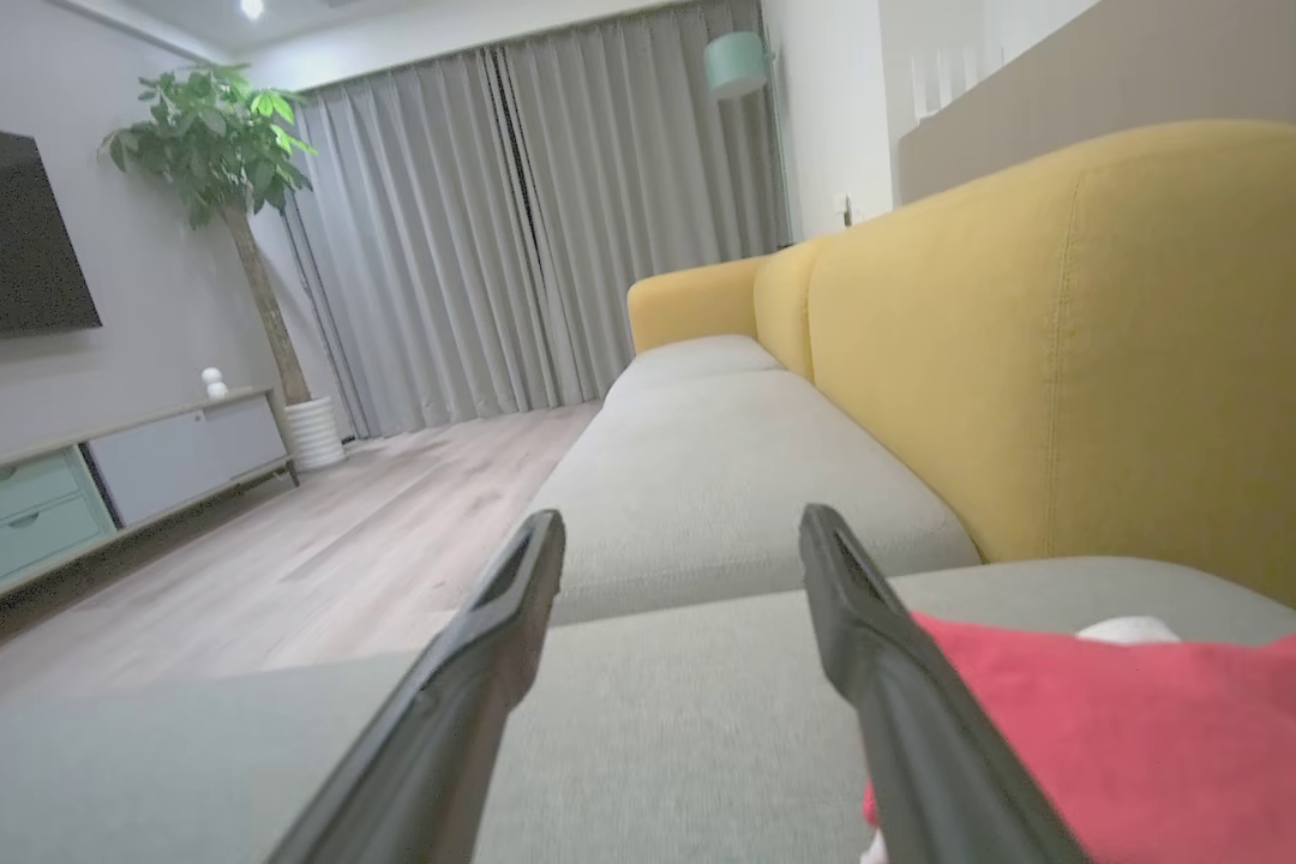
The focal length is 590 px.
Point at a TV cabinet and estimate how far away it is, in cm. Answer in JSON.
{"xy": [88, 480], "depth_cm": 187.8}
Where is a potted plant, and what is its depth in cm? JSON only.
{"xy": [220, 144], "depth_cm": 264.3}
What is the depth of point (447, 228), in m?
3.548
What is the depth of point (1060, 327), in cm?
49.4
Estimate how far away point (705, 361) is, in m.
1.957
